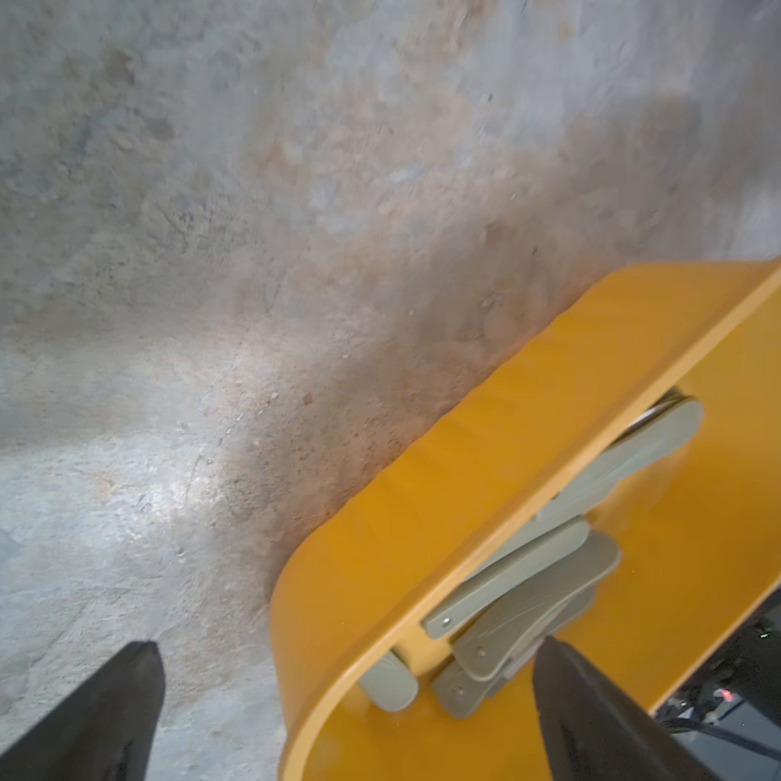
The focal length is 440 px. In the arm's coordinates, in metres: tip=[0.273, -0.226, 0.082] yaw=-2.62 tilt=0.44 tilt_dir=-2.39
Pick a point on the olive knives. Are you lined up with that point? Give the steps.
Olive knives: pixel (516, 575)
Spot straight below the gripper: (269, 491)
Offset right in the picture ~ 0.108 m
Offset up in the picture ~ -0.060 m
Picture right, in the arm's axes = (cos(yaw), sin(yaw)) = (cos(-2.62), sin(-2.62)) = (-0.867, -0.498)
Picture up, in the arm's axes = (-sin(yaw), cos(yaw)) = (0.498, -0.867)
Move = offset right * picture right + offset up * picture up = 0.108 * (-0.867, -0.498) + (-0.060) * (0.498, -0.867) = (-0.124, -0.002) m
Goal = tip + move = (0.273, -0.226) + (-0.124, -0.002) = (0.149, -0.228) m
Length of the move = sqrt((-0.124)**2 + (-0.002)**2) = 0.124 m
Lined up (within 0.02 m)? 0.124 >= 0.02, so no
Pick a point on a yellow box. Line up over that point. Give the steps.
Yellow box: pixel (420, 528)
Spot straight below the gripper: (269, 491)
Offset right in the picture ~ 0.036 m
Offset up in the picture ~ 0.001 m
Picture right, in the arm's axes = (cos(yaw), sin(yaw)) = (cos(-2.62), sin(-2.62)) = (-0.867, -0.498)
Picture up, in the arm's axes = (-sin(yaw), cos(yaw)) = (0.498, -0.867)
Move = offset right * picture right + offset up * picture up = 0.036 * (-0.867, -0.498) + 0.001 * (0.498, -0.867) = (-0.031, -0.019) m
Goal = tip + move = (0.273, -0.226) + (-0.031, -0.019) = (0.242, -0.245) m
Length of the move = sqrt((-0.031)**2 + (-0.019)**2) = 0.036 m
Lined up before the move (within 0.02 m)? 0.036 >= 0.02, so no
